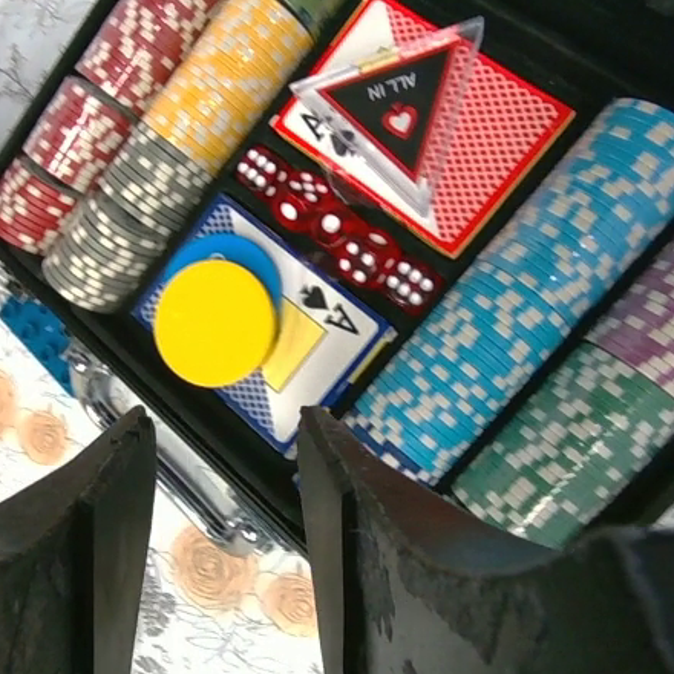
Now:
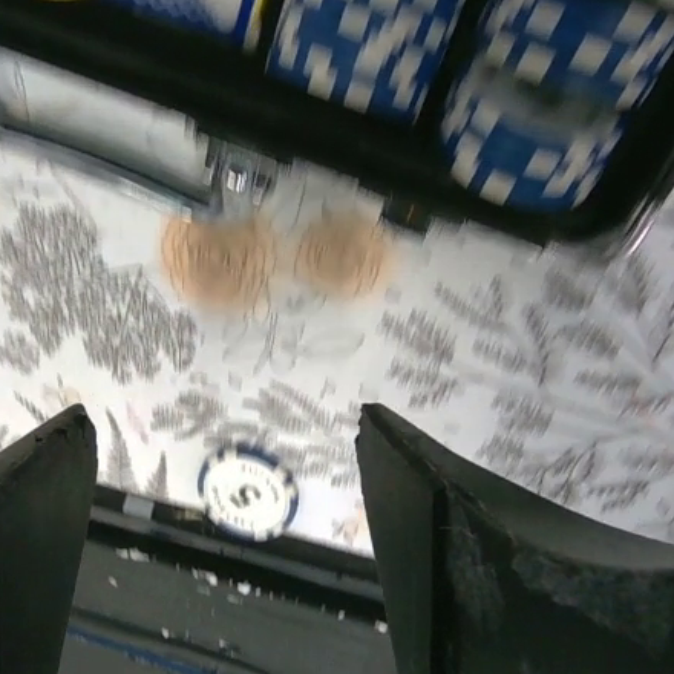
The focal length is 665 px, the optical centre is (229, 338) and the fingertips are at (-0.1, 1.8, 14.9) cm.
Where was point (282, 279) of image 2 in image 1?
[252, 602]
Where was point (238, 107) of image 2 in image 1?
[267, 497]
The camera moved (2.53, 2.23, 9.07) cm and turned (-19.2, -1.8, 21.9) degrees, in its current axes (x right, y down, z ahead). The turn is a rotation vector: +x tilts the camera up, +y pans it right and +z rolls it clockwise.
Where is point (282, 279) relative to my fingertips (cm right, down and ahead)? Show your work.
Match in image 1: (252, 602)
Lens distortion: small
With the camera's turn undone = (252, 602) rotated by (19.2, 1.8, -21.9) degrees = (321, 343)
Parallax in y = 343 − 279 = 64 px
Pixels from centre = 343 − 338 = 5 px
Depth = (focal length × move down − pixels from centre × move ahead) ÷ parallax = (665 × 2.23 − 5 × 9.07) ÷ 64 = (1482.95 − 45.35) ÷ 64 = 1437.6 ÷ 64 = 22.5 cm
Right of the camera = (x − centre x) × depth ÷ focal length = (282 − 229) × 22.5 ÷ 665 = 1.8 cm
Down from the camera = (y − centre y) × depth ÷ focal length = (279 − 338) × 22.5 ÷ 665 = -2.0 cm
From the fingertips = (right, down, depth) − fingertips = (1.8, -2.0, 22.5) − (-0.1, 1.8, 14.9) = (1.9, -3.8, 7.6) cm
If I closed now, would that point be between the fingertips? no
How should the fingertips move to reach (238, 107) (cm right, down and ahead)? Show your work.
Match in image 1: (267, 497)
Lens distortion: small
With the camera's turn undone = (267, 497) rotated by (19.2, 1.8, -21.9) degrees = (301, 247)
Parallax in y = 247 − 107 = 140 px
Pixels from centre = 247 − 338 = -91 px
Depth = (focal length × move down − pixels from centre × move ahead) ÷ parallax = (665 × 2.23 − (-91) × 9.07) ÷ 140 = (1482.95 − (-825.37)) ÷ 140 = 2308.32 ÷ 140 = 16.5 cm
Right of the camera = (x − centre x) × depth ÷ focal length = (238 − 229) × 16.5 ÷ 665 = 0.2 cm
Down from the camera = (y − centre y) × depth ÷ focal length = (107 − 338) × 16.5 ÷ 665 = -5.7 cm
From the fingertips = (right, down, depth) − fingertips = (0.2, -5.7, 16.5) − (-0.1, 1.8, 14.9) = (0.3, -7.5, 1.6) cm
If I closed now, would that point be between the fingertips? no
